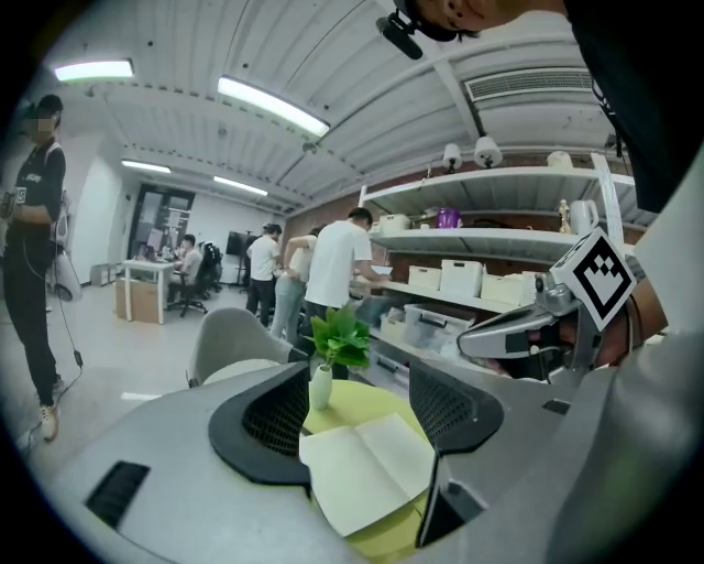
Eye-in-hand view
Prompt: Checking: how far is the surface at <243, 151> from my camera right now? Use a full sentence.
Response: Looking through the camera, the surface at <243, 151> is about 221.6 centimetres away.

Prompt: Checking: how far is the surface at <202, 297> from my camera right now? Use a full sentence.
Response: Looking through the camera, the surface at <202, 297> is about 275.9 centimetres away.

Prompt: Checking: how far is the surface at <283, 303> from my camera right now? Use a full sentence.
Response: Looking through the camera, the surface at <283, 303> is about 148.0 centimetres away.

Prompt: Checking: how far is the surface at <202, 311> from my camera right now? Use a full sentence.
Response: Looking through the camera, the surface at <202, 311> is about 216.0 centimetres away.

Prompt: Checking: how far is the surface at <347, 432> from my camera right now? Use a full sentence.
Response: Looking through the camera, the surface at <347, 432> is about 30.6 centimetres away.

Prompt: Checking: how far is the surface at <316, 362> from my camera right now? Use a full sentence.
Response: Looking through the camera, the surface at <316, 362> is about 164.8 centimetres away.

